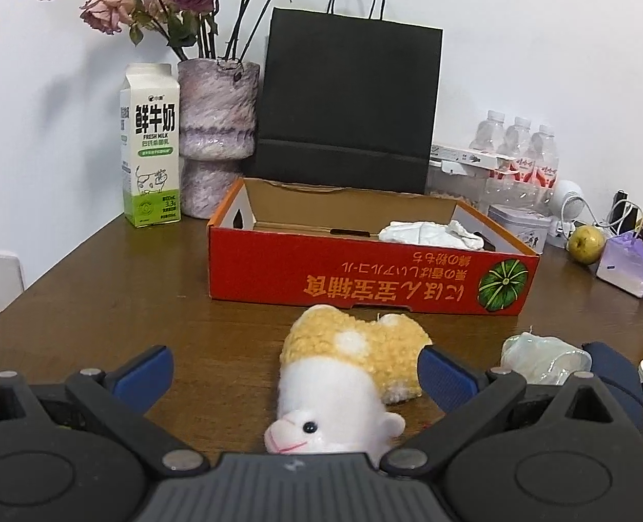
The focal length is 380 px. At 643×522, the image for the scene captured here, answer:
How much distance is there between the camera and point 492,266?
13.65 inches

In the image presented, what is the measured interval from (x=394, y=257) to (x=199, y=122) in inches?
13.29

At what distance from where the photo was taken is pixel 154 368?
0.117 m

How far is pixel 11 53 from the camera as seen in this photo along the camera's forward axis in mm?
503

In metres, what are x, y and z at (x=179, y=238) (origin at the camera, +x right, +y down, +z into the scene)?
(-0.186, -0.030, 0.478)

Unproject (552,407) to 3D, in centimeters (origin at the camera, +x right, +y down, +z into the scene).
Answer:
(5.4, 3.4, 7.3)

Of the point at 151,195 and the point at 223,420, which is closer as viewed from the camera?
the point at 223,420

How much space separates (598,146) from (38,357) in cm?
99.0

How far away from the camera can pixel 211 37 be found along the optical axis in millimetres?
439

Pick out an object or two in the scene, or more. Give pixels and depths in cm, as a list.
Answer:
- milk carton (150,148): 46.9 cm
- red cardboard box (369,271): 33.9 cm
- black paper bag (348,102): 51.1 cm
- yellow-and-white plush toy (348,364): 19.9 cm
- white cloth (431,233): 39.4 cm

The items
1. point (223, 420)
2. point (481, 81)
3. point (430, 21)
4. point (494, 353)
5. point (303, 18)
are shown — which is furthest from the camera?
point (481, 81)

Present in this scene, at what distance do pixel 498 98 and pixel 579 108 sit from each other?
214 mm

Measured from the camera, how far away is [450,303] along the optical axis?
14.20 inches

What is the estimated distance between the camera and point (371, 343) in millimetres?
216

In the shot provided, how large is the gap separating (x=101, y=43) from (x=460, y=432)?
2.505 ft

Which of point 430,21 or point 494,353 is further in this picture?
point 430,21

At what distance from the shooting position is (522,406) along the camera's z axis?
8.3cm

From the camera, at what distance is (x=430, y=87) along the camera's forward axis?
0.496m
